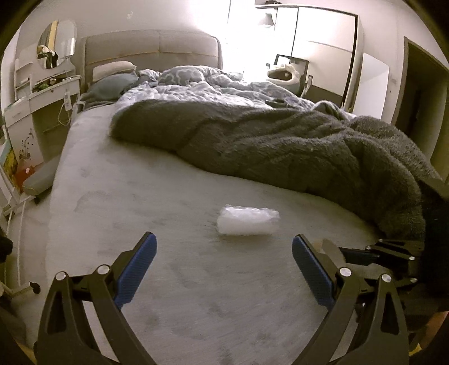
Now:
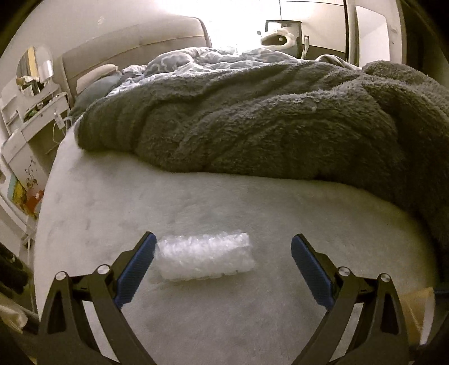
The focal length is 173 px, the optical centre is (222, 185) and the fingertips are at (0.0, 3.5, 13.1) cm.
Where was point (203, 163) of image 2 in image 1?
[236, 170]
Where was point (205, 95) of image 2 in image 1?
[237, 123]
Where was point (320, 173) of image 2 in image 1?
[308, 189]
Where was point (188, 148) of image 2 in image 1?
[229, 158]
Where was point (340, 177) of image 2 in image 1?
[321, 193]
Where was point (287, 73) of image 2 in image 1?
[294, 118]
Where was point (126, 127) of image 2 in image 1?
[178, 130]
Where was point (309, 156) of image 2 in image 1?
[304, 176]
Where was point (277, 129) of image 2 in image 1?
[288, 157]
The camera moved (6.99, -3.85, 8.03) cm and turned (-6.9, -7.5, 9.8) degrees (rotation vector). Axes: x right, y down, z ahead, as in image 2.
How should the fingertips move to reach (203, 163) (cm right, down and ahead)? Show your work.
Match in image 1: (236, 170)
Lens distortion: small
With the camera's turn undone = (236, 170) rotated by (6.9, 7.5, -9.8) degrees = (255, 144)
Parallax in x = 255 - 203 = 52 px
Pixels from centre = 255 - 222 = 33 px
Depth = (focal length × move right - pixels from centre × move ahead) / parallax = (173 × 6.99 - 33 × 8.03) / 52 = (1209.27 - 264.99) / 52 = 944.28 / 52 = 18.2 cm
Right of the camera = (x - centre x) × depth / focal length = (203 - 222) × 18.2 / 173 = -2.0 cm
Down from the camera = (y - centre y) × depth / focal length = (163 - 185) × 18.2 / 173 = -2.3 cm
Offset = (right, down, depth) - fingertips = (-2.0, -2.3, 18.2) - (0.0, 3.5, 13.1) = (-2.0, -5.8, 5.1) cm
Between the fingers? no
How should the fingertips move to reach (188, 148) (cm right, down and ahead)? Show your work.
Match in image 1: (229, 158)
Lens distortion: small
With the camera's turn undone = (229, 158) rotated by (6.9, 7.5, -9.8) degrees = (246, 133)
Parallax in x = 246 - 188 = 58 px
Pixels from centre = 246 - 222 = 24 px
Depth = (focal length × move right - pixels from centre × move ahead) / parallax = (173 × 6.99 - 24 × 8.03) / 58 = (1209.27 - 192.72) / 58 = 1016.55 / 58 = 17.5 cm
Right of the camera ≈ -3.6 cm
Down from the camera ≈ -3.9 cm
Offset = (right, down, depth) - fingertips = (-3.6, -3.9, 17.5) - (0.0, 3.5, 13.1) = (-3.6, -7.4, 4.4) cm
Between the fingers? no
